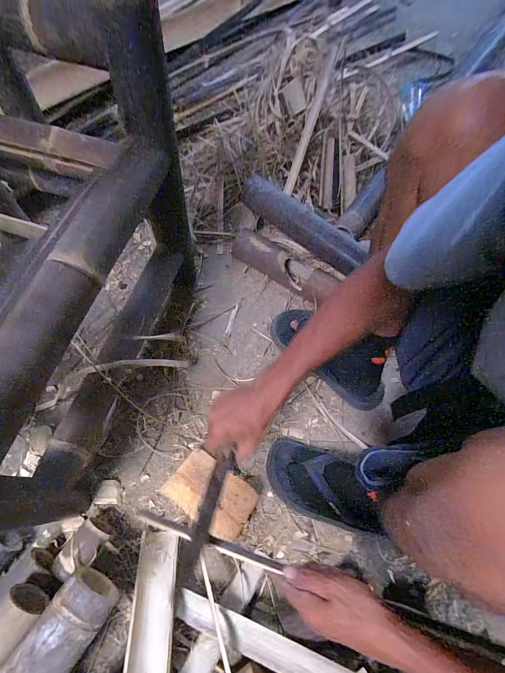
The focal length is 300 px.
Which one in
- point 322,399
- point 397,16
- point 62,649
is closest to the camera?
point 62,649

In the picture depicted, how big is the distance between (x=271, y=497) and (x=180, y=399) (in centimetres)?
27.9

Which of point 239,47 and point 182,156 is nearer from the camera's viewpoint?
point 182,156

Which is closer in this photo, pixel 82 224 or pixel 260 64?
pixel 82 224

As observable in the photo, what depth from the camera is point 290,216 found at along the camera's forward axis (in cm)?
81.6

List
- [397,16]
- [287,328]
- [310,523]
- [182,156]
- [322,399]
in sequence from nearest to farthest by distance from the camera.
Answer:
[310,523], [322,399], [287,328], [182,156], [397,16]

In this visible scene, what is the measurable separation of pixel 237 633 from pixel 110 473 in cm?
36.3

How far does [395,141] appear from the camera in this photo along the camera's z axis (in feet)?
3.574

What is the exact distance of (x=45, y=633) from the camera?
0.326 m

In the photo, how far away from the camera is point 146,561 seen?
487 millimetres

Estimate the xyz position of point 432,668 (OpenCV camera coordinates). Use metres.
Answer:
(0.167, 0.310, 0.248)

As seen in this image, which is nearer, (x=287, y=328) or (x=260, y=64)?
(x=287, y=328)

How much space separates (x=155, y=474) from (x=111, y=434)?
0.127 m

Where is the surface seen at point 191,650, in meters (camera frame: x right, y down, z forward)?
(-0.101, 0.525, 0.412)

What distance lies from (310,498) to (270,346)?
0.344 metres

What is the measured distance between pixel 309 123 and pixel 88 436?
0.876m

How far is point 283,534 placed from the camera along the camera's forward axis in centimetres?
53.5

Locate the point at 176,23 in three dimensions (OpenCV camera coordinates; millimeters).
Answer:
(-246, -933, 1085)

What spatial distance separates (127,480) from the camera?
1.830ft

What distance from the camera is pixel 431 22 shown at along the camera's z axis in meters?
1.252

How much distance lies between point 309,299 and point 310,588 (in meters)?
0.601

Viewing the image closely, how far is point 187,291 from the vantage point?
2.508ft

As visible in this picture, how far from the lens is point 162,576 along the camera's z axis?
0.470m
